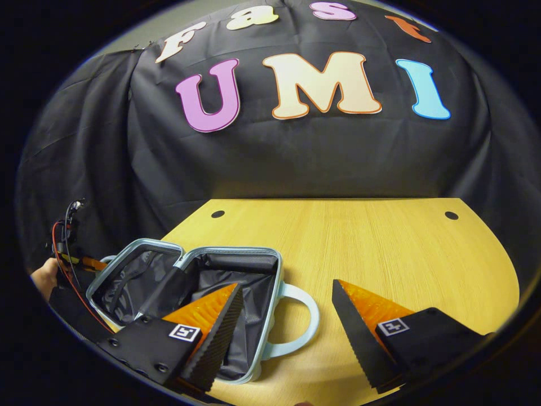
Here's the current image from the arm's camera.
Let me know the depth of point (304, 230).
About 50.7 cm.
depth of the wooden table located at (375, 248)
About 38.4 cm.
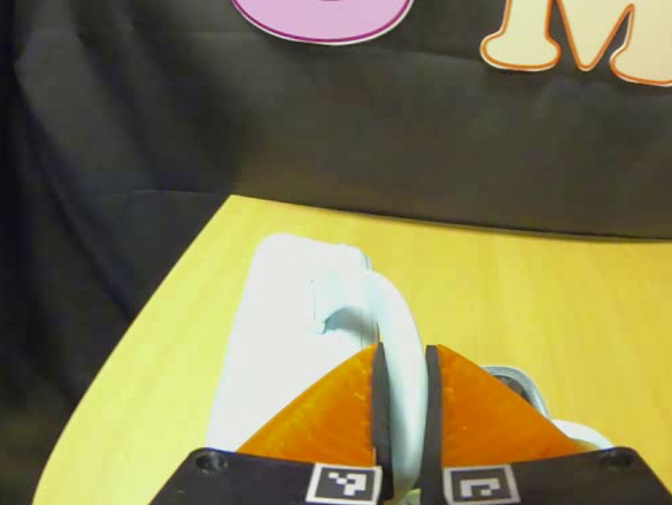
Let me know the depth of point (409, 2).
About 45.4 cm.
depth of point (173, 328)
About 56.0 cm.
